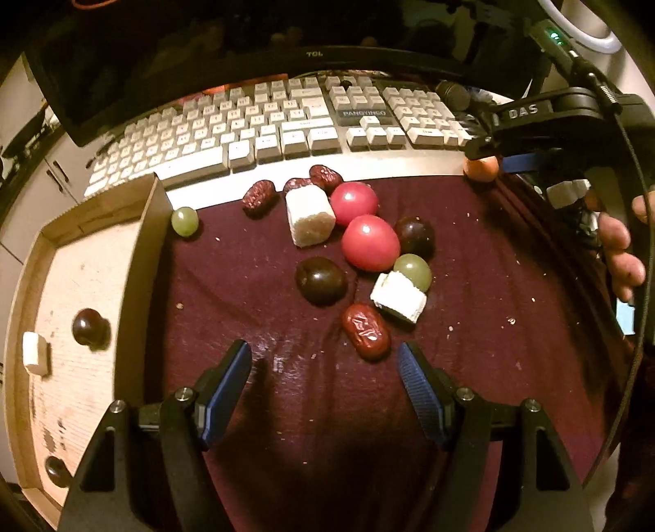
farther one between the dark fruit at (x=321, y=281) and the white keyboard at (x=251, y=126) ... The white keyboard
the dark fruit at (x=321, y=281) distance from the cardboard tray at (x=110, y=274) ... 0.17 m
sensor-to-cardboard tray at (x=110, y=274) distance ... 0.15 m
